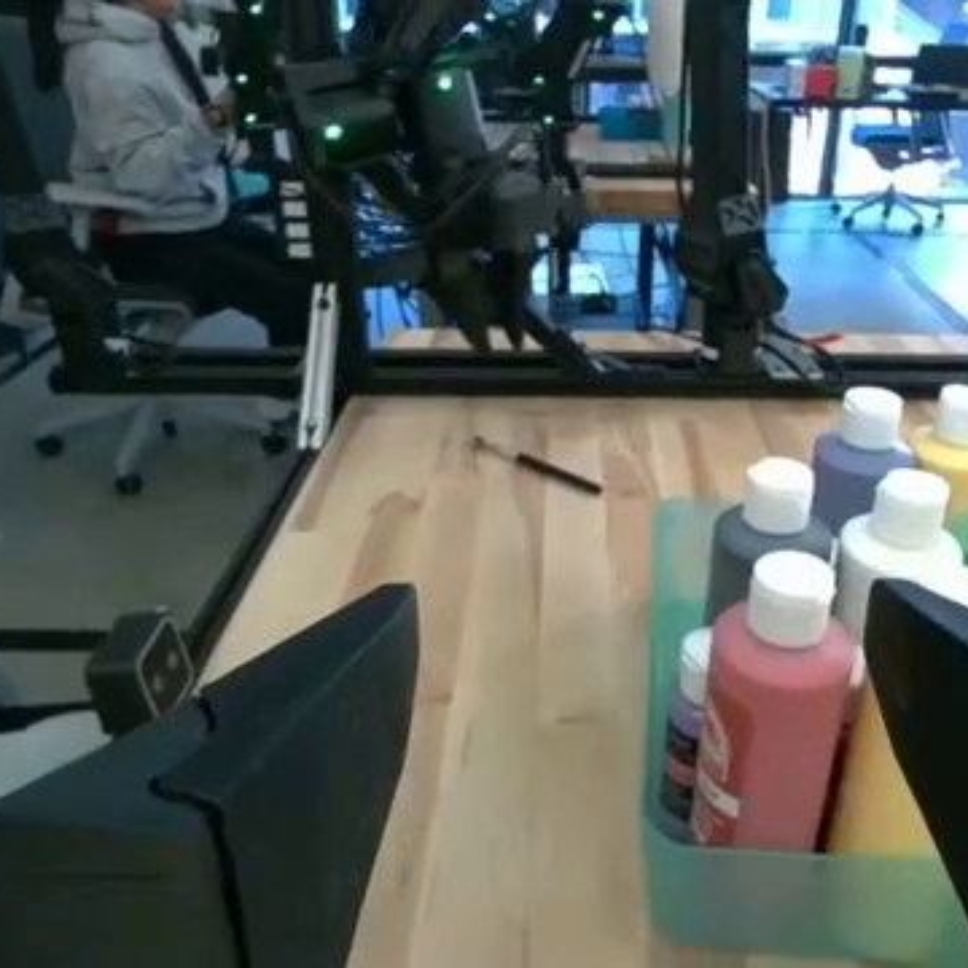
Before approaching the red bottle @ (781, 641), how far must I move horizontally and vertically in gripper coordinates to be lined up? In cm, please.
You'd move 5.5 cm right and 9.8 cm down.
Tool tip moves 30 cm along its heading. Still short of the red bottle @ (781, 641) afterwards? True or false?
false
